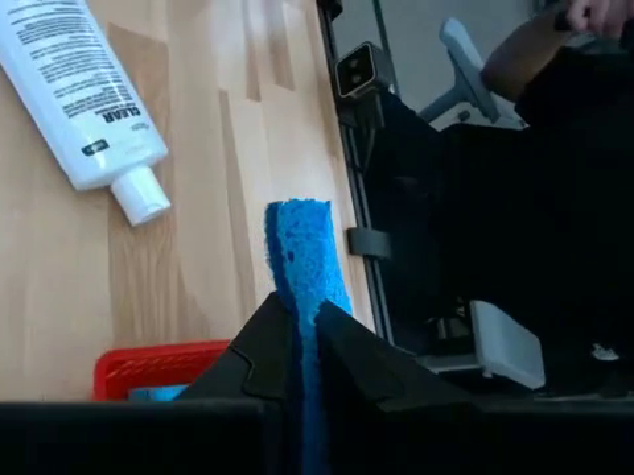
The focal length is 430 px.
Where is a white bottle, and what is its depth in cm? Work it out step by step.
Pixel: (42, 33)
Endpoints: (36, 122), (123, 71)
Size in the image = √((123 − 36)² + (122 − 71)²) = 101 px
Physical size ≈ 6.1 cm
Depth = focal length × physical size / size in the image = 430 × 6.1 / 101 = 26.0 cm
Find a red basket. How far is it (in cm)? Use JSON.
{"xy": [169, 364], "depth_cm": 22.0}
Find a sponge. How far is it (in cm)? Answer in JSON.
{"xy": [299, 218], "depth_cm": 10.0}
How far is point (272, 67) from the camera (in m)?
0.403
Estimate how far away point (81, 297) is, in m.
0.241
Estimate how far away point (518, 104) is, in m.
0.853
